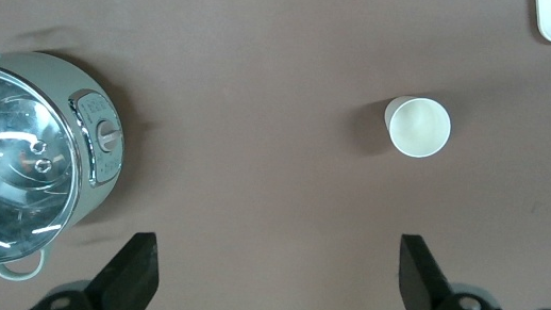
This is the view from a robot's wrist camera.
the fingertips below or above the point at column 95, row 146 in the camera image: below
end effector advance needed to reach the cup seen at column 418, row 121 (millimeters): 391
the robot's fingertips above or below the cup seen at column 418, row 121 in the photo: below
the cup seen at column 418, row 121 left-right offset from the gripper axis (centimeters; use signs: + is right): 16.3
